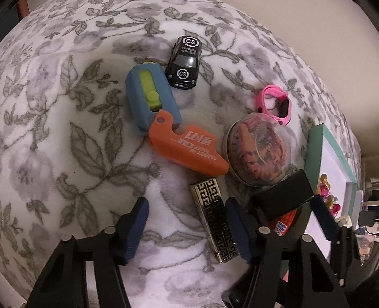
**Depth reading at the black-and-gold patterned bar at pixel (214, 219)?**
11.9 cm.

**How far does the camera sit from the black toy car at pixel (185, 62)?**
13.5 cm.

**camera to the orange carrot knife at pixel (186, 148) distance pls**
11.7 cm.

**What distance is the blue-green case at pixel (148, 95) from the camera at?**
12.2 cm.

